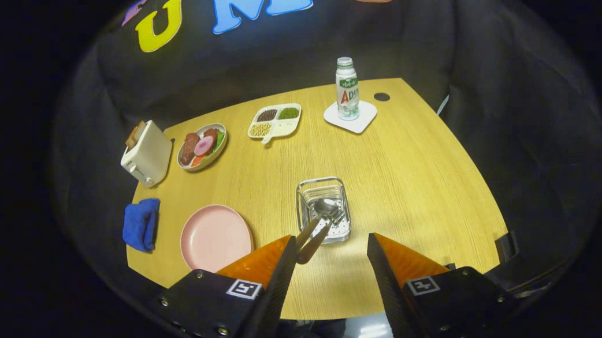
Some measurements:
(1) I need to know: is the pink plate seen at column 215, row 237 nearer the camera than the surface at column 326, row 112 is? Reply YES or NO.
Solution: YES
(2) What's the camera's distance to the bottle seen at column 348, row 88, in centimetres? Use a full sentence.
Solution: In camera coordinates, the bottle seen at column 348, row 88 has a depth of 41.5 cm.
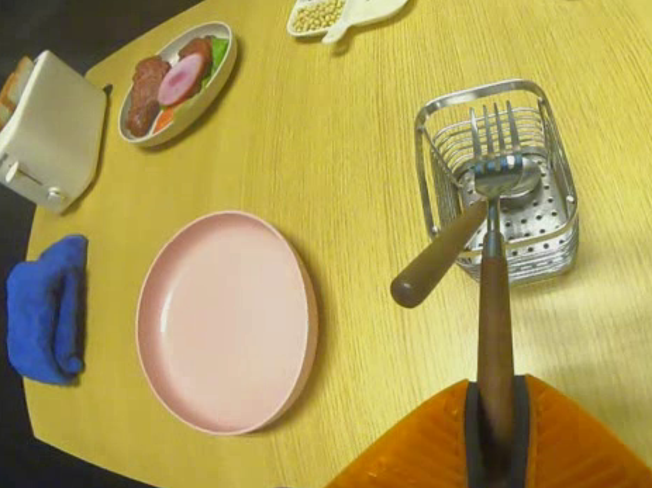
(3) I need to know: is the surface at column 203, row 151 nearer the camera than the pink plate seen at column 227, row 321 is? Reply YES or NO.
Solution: NO
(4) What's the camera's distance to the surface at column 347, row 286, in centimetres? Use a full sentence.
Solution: In camera coordinates, the surface at column 347, row 286 has a depth of 34.2 cm.
